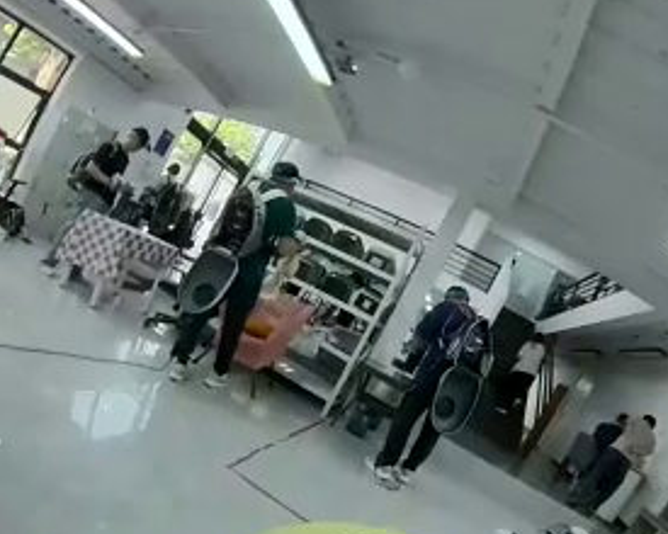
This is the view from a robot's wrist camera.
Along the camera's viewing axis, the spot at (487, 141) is 304.2 centimeters out.
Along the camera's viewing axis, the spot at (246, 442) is 192.6 centimeters out.
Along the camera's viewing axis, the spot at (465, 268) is 627.4 centimeters out.
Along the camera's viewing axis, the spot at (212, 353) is 315.4 centimeters out.
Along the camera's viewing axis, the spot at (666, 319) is 316.9 centimeters out.
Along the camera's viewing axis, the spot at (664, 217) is 231.2 centimeters out.
